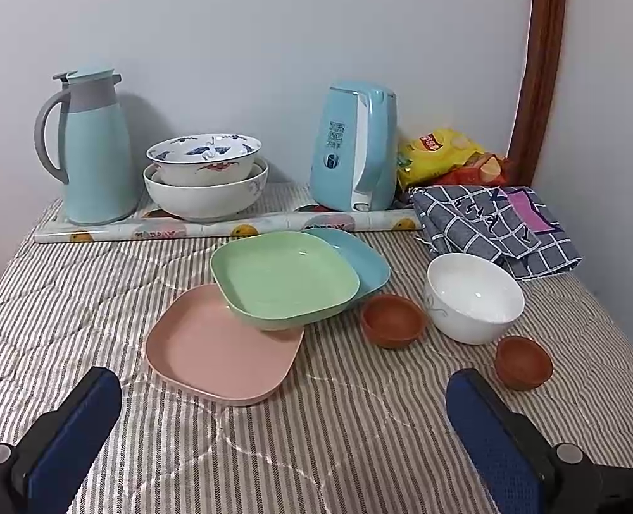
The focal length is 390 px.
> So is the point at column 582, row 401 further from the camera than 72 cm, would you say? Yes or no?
No.
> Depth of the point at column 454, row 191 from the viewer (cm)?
59.4 cm.
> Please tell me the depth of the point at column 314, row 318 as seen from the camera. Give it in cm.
36.6 cm.
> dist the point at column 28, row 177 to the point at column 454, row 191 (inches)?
30.8 in.
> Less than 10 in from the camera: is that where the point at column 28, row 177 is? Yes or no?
No.
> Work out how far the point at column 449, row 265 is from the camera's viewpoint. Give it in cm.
45.9 cm.
